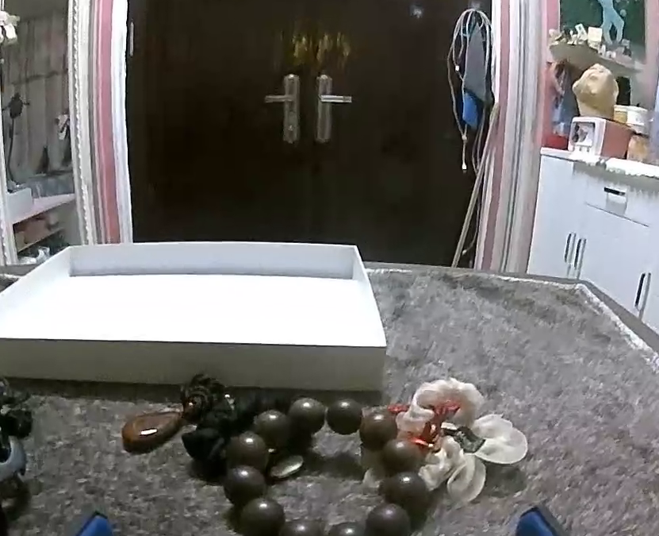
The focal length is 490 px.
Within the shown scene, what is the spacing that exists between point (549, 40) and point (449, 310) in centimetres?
151.2

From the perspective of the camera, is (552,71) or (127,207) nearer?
(552,71)

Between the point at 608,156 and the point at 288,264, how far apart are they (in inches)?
47.91

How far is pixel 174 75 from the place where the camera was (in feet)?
5.854

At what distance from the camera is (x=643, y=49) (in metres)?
1.464

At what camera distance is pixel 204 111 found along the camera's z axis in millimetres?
1830

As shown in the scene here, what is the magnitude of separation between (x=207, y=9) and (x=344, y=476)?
1.939 meters

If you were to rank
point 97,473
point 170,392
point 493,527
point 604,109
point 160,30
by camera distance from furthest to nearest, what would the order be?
point 160,30, point 604,109, point 170,392, point 97,473, point 493,527

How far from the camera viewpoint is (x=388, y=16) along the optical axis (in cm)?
174.5

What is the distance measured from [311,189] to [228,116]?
44.0 cm

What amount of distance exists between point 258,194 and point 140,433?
1.742m

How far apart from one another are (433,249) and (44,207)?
1723mm

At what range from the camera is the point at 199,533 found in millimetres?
183

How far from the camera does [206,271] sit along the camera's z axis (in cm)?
51.9

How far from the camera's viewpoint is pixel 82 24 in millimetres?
1386

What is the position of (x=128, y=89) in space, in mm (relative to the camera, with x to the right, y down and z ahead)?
(-794, -761, 1786)

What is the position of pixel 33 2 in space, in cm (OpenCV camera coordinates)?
(-106.6, -107.1, 140.1)

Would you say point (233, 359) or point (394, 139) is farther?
point (394, 139)

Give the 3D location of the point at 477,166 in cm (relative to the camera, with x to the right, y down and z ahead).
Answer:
(59.5, -42.9, 190.1)

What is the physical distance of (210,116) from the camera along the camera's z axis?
6.031 ft

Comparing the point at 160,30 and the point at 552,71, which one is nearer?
the point at 552,71

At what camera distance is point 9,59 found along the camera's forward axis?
1.463m

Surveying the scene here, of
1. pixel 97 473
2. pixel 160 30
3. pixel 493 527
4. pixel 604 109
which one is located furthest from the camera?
pixel 160 30
